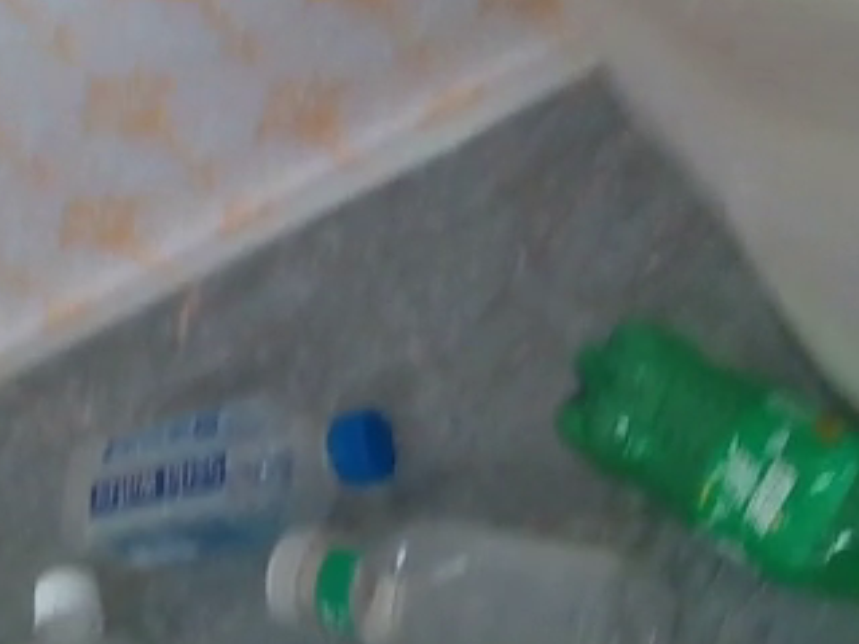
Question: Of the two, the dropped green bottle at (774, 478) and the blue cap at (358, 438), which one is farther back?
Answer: The blue cap, it's more distant.

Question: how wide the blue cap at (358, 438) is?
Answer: Around 31 mm across.

